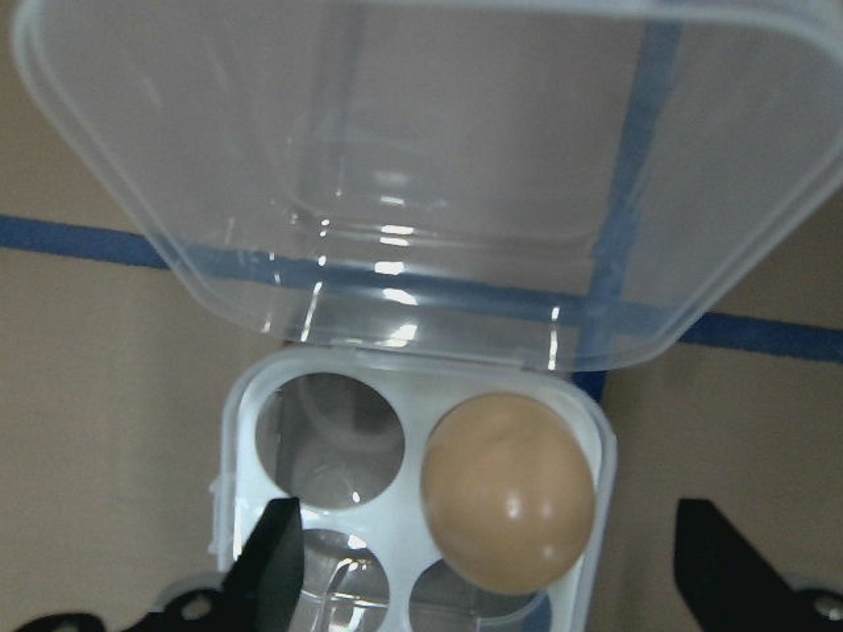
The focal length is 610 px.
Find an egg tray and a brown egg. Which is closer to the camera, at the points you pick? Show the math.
Egg tray: pixel (419, 387), depth ≈ 15.9 cm
Brown egg: pixel (507, 486), depth ≈ 13.4 cm
Comparison: 13.4 < 15.9
Answer: brown egg
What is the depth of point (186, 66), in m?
0.174
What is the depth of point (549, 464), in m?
0.137
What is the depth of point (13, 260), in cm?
19.3
